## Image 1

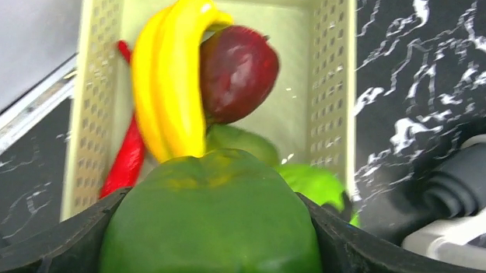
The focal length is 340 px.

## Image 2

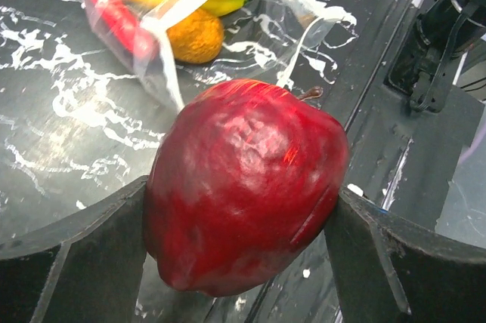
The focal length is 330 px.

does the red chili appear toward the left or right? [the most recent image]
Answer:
left
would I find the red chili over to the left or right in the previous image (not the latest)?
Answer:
left
